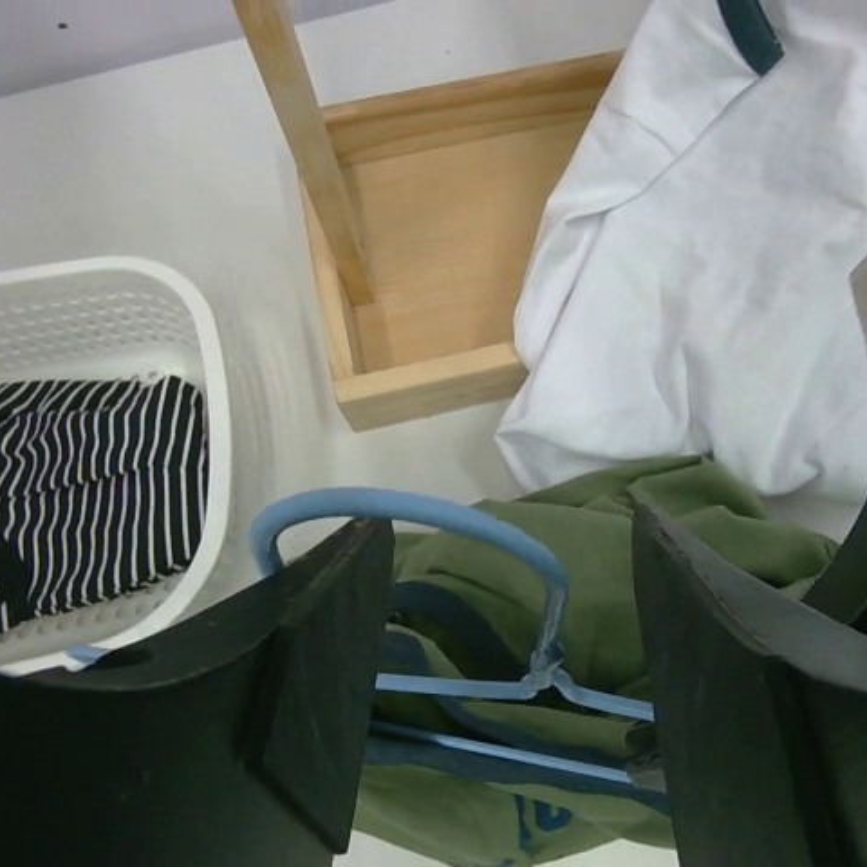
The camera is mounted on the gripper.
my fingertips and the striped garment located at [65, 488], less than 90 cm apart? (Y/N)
Y
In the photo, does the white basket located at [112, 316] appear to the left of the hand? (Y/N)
Y
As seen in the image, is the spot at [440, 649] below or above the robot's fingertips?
below
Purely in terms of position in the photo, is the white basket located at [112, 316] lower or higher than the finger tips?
higher
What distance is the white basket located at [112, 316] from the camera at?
46.0 cm
